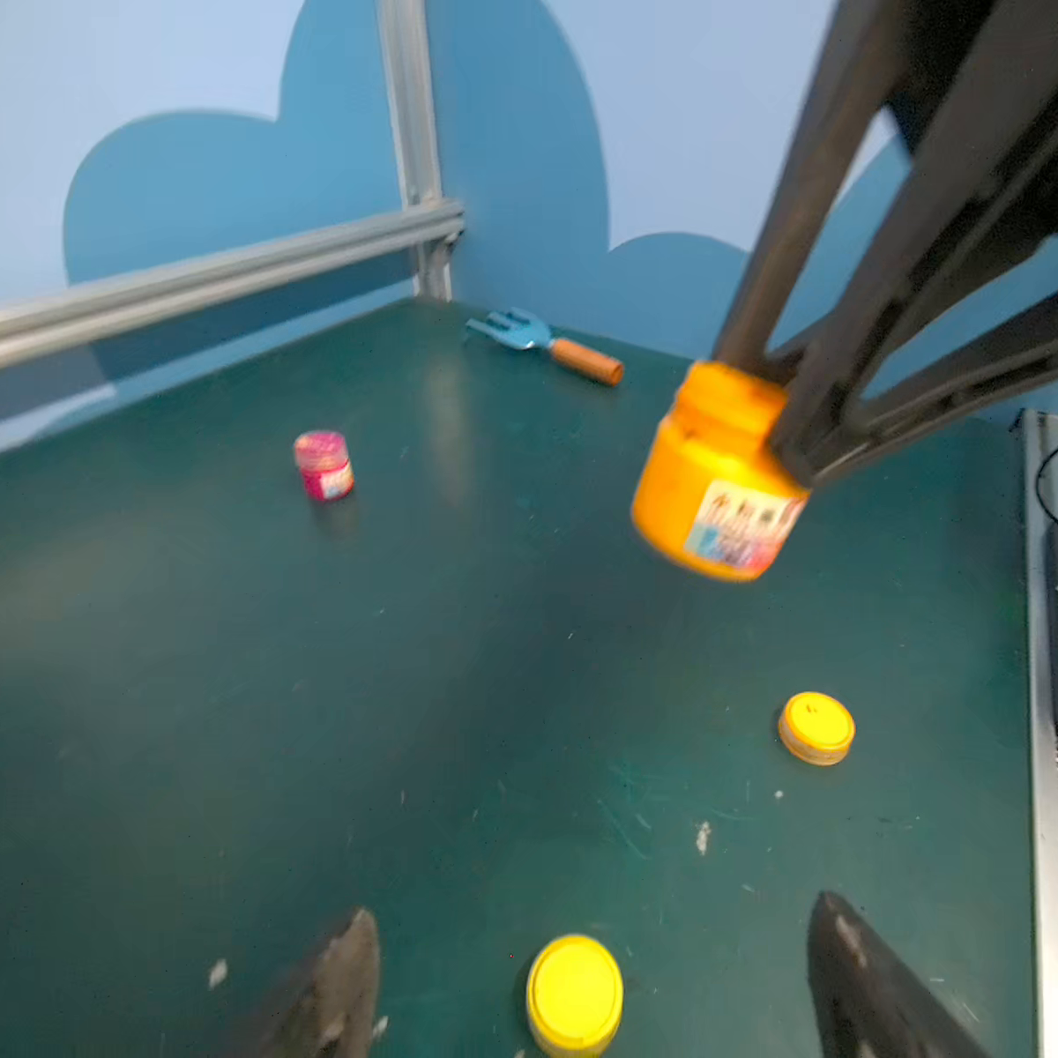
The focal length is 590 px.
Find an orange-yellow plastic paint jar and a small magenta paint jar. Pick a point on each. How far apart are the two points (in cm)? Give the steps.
Orange-yellow plastic paint jar: pixel (718, 501), depth ≈ 12.0 cm
Small magenta paint jar: pixel (319, 450), depth ≈ 39.8 cm
Offset in the image plane ≈ 21.6 cm
Depth offset = 39.8 - 12.0 = 27.8 cm
Distance = sqrt(offset in the image plane^2 + depth offset^2) = sqrt(21.6^2 + 27.8^2) = 35.2 cm
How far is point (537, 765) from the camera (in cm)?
26.8
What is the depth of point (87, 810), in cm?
24.0
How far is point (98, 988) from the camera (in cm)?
19.8
